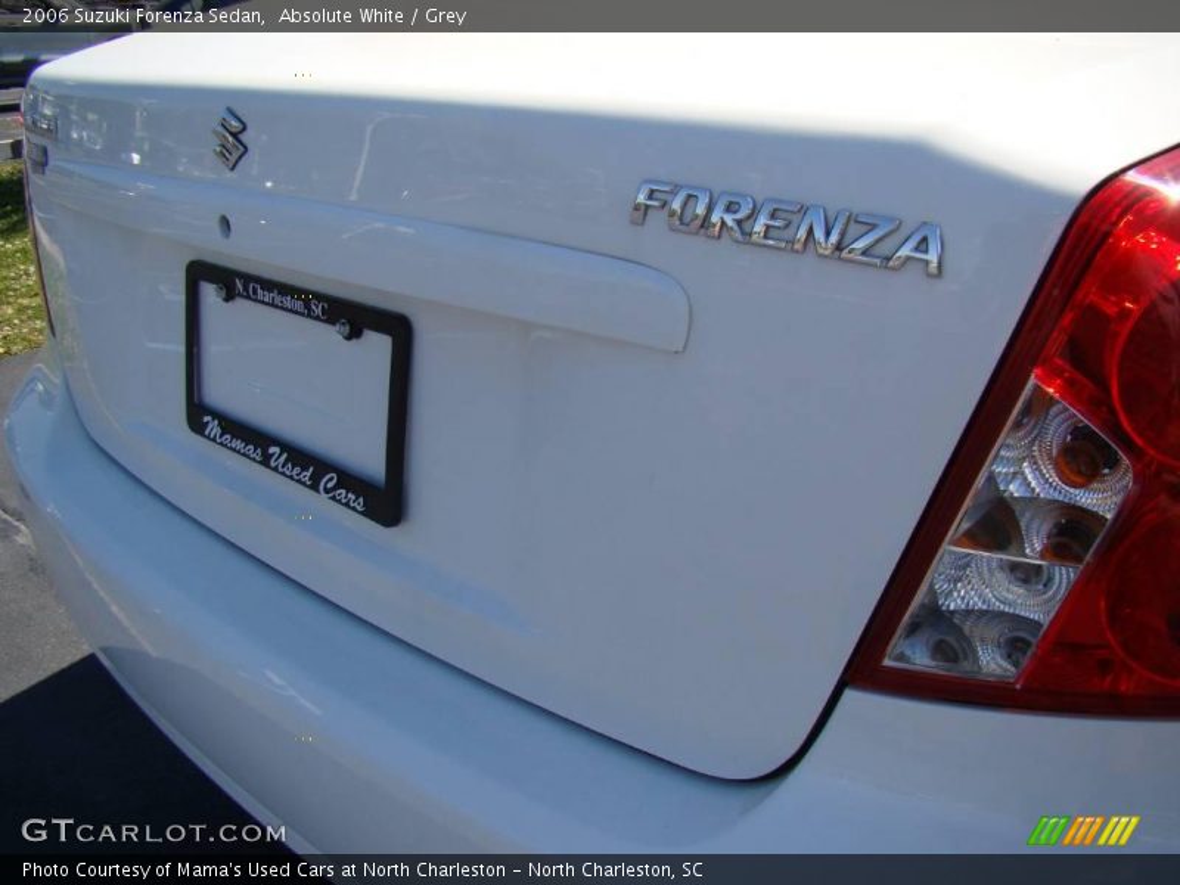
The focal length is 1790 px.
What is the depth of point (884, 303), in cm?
105.5
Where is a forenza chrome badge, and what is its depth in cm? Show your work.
Pixel: (791, 224)
Edges: (634, 201), (941, 251)
Apparent size = √((941 - 634)² + (251 - 201)²) = 311 px
Real size ≈ 18.9 cm
Depth = focal length × real size / apparent size = 1790 × 18.9 / 311 = 108.8 cm
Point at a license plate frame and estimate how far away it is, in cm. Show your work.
Pixel: (264, 441)
Edges: (191, 261), (400, 521)
Apparent size = √((400 - 191)² + (521 - 261)²) = 334 px
Real size ≈ 26.4 cm
Depth = focal length × real size / apparent size = 1790 × 26.4 / 334 = 141.5 cm
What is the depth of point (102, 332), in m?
1.703
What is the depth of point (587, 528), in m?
1.232
